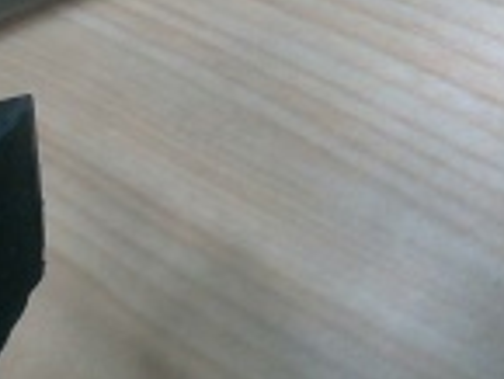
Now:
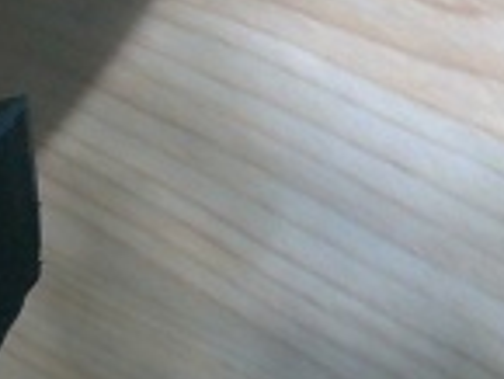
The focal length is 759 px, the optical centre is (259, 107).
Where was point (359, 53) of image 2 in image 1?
out of view
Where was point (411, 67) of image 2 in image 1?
out of view
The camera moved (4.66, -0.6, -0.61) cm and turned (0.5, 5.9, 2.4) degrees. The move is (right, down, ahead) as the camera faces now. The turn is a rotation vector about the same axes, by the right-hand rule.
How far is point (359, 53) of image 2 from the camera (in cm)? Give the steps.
Same point in image 1: out of view, so can't triangulate
Estimated depth ~ 15.8 cm
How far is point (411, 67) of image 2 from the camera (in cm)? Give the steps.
Same point in image 1: out of view, so can't triangulate
Estimated depth ~ 15.5 cm
